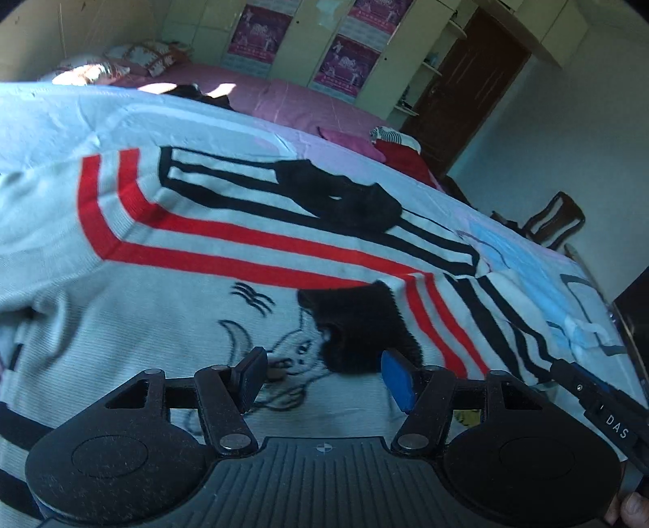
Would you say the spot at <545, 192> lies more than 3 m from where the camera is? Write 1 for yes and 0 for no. 0
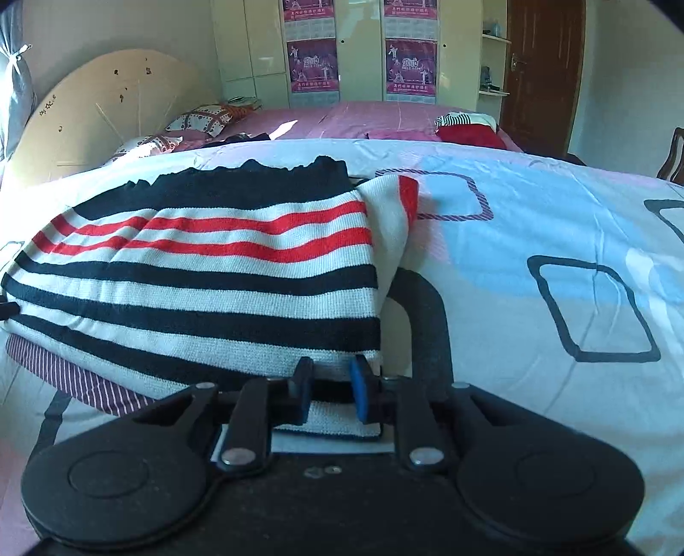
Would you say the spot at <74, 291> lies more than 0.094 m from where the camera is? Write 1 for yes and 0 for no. 1
